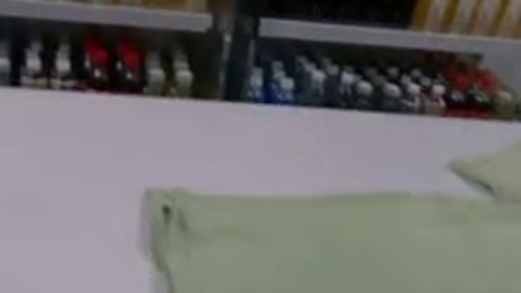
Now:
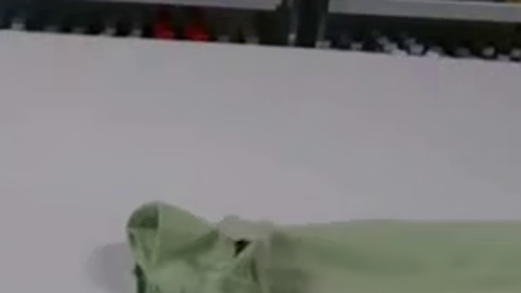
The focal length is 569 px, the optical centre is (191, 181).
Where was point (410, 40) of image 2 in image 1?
[326, 60]
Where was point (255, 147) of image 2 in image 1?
[264, 226]
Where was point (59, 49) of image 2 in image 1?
[43, 109]
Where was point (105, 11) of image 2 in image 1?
[31, 24]
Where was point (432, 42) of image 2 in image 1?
[345, 61]
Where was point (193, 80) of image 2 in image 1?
[184, 146]
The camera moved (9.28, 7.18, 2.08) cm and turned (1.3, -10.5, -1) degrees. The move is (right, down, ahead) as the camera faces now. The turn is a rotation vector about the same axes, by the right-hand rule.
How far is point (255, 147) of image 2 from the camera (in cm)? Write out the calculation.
Match in image 1: (264, 226)
Lens distortion: small
With the camera's turn undone = (264, 226) rotated by (-1.3, 10.5, 1) degrees = (373, 243)
Shift in x = 373 - 255 = 118 px
Pixels from centre = 373 - 191 = 182 px
Depth = (focal length * move right - pixels from centre * move ahead) / shift = (569 * 9.28 - 182 * 2.08) / 118 = (5280.32 - 378.56) / 118 = 4901.76 / 118 = 41.5 cm
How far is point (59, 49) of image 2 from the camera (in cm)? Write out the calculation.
Match in image 1: (43, 109)
Lens distortion: small
With the camera's turn undone = (43, 109) rotated by (-1.3, 10.5, 1) degrees = (152, 122)
Shift in x = 152 - 59 = 93 px
Pixels from centre = 152 - 191 = -39 px
Depth = (focal length * move right - pixels from centre * move ahead) / shift = (569 * 9.28 - (-39) * 2.08) / 93 = (5280.32 - (-81.12)) / 93 = 5361.44 / 93 = 57.6 cm
